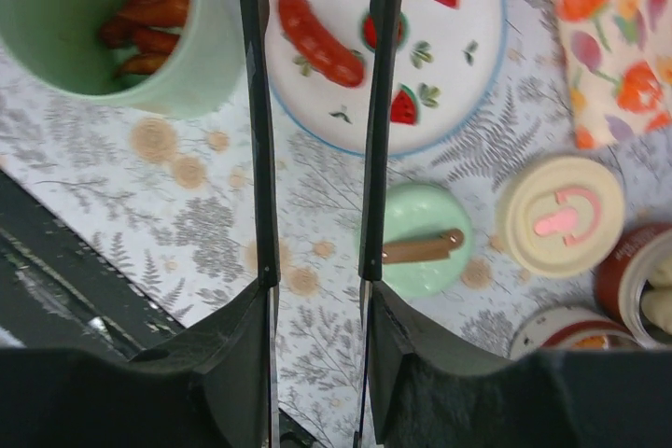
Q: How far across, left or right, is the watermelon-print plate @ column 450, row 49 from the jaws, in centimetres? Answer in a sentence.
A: Lining my fingers up with the watermelon-print plate @ column 450, row 49 takes a sideways move of 11.2 centimetres right.
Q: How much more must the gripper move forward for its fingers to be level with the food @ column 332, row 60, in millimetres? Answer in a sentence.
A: The along-axis distance from the fingertips to the food @ column 332, row 60 works out to 226 millimetres.
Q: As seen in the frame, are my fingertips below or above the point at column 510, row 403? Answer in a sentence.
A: In the frame, the fingertips are above the point at column 510, row 403.
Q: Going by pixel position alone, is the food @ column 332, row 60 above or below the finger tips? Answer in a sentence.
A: In the 2D image, the food @ column 332, row 60 is above the finger tips.
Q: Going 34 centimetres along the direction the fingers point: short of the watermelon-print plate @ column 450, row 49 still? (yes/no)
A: No
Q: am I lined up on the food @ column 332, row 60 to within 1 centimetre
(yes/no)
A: No
